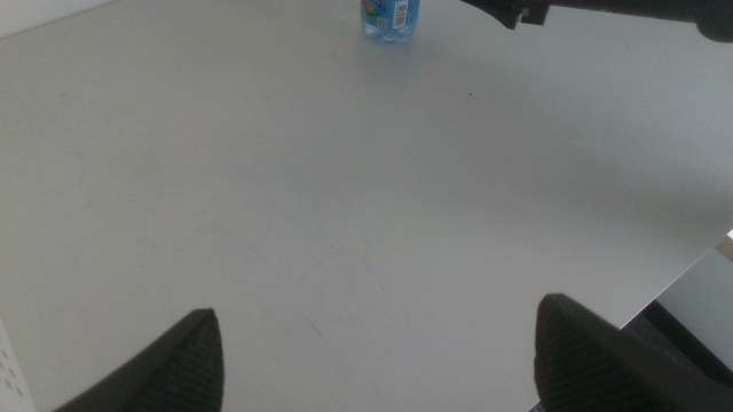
Where along the depth axis is the spot at (x=430, y=370), counting from the camera, in centimeters? Answer in JSON.
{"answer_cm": 37.2}
please estimate depth for the spot at (x=641, y=52)
Report lengths in centimeters. Answer in JSON.
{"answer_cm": 58.2}
Need depth of the spot at (x=636, y=263) from the camera. Report lengths in centimeters. Answer in JSON.
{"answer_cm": 42.7}
Tell me the distance from the viewpoint to the spot at (x=662, y=133). Report lengths in centimeters. Answer in JSON.
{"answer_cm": 51.2}
From where this photo was taken, how far away is the spot at (x=383, y=177), in centimeters? Answer in JSON.
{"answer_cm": 47.0}
How far from the camera would you say the spot at (x=105, y=240) is, in centimeters? Answer in JSON.
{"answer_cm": 42.3}
